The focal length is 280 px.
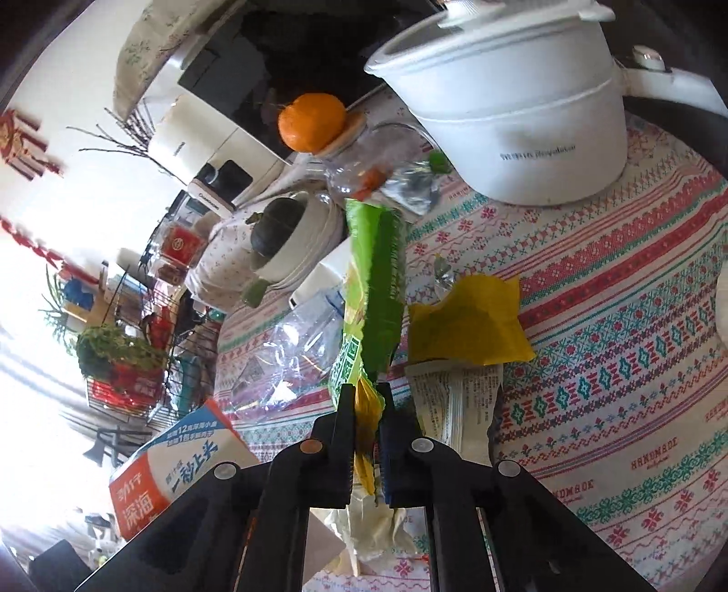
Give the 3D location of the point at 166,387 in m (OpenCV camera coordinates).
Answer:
(-0.450, 0.152, 0.501)

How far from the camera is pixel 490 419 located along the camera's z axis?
172mm

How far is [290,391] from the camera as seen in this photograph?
0.32 m

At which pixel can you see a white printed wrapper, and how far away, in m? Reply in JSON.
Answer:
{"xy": [455, 401], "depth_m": 0.187}

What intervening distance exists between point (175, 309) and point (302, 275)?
45.5 cm

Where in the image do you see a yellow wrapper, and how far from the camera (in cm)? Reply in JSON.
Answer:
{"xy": [469, 319], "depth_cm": 17.5}

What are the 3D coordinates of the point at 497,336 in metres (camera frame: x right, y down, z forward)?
(0.080, 0.010, 0.159)

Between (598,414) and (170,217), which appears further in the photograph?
(170,217)

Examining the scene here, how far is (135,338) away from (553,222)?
2.378 ft

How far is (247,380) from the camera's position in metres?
0.32

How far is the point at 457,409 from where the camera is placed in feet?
0.60

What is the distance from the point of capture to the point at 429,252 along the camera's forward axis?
0.947 feet

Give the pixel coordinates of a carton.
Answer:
[173,469]

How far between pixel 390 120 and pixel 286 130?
0.12 metres

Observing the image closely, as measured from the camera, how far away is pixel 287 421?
1.038 feet

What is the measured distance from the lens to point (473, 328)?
0.17 m

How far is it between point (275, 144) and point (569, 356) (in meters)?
0.44

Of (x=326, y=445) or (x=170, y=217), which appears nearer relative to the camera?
(x=326, y=445)

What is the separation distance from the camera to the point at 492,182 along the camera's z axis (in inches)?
8.15

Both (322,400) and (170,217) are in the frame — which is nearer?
(322,400)

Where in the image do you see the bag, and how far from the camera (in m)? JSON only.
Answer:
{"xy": [376, 273], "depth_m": 0.104}
